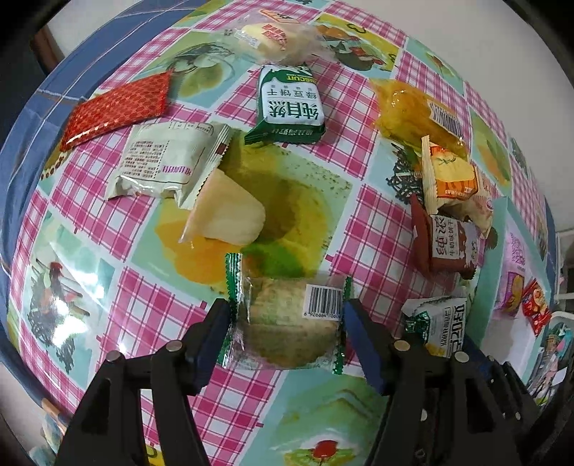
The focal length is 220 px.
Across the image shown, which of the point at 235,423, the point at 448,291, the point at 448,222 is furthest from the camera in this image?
the point at 448,291

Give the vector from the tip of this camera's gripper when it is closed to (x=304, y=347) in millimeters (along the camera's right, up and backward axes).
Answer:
(10, -21, 19)

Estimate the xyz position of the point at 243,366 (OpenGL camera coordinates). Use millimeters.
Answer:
(-25, -72, -116)

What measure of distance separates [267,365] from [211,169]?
12.0cm

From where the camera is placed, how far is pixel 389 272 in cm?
14.3

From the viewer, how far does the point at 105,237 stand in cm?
11.5

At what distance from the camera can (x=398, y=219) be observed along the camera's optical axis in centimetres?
14.9

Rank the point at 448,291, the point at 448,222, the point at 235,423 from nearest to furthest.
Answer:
the point at 235,423 < the point at 448,222 < the point at 448,291

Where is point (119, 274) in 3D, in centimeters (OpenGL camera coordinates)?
(-11.0, -1.8, -11.4)

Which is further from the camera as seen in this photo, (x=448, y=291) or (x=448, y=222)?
(x=448, y=291)

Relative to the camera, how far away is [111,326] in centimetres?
10.8

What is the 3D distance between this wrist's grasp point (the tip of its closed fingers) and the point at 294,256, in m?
0.029

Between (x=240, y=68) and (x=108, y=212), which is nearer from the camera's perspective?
(x=108, y=212)

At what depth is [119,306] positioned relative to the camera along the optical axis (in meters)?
0.111

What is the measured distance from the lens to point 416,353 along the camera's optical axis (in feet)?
0.215

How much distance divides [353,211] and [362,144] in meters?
0.059

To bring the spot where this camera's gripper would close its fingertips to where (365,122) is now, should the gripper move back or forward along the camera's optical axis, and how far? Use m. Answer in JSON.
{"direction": "forward", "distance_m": 0.026}

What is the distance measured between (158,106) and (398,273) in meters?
0.223

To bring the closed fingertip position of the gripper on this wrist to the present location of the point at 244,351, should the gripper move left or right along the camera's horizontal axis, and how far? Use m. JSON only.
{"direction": "left", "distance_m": 0.023}

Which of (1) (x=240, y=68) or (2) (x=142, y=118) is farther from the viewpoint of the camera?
(1) (x=240, y=68)

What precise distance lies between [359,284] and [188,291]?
0.355ft

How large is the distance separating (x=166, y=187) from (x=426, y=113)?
0.621 ft

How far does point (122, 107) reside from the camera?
0.117 m

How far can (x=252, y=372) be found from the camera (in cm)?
11.9

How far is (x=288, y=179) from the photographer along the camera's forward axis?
14.0 cm

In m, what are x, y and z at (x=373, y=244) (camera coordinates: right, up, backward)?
(0.061, 0.001, -0.144)

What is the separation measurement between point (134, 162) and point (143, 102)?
0.067m
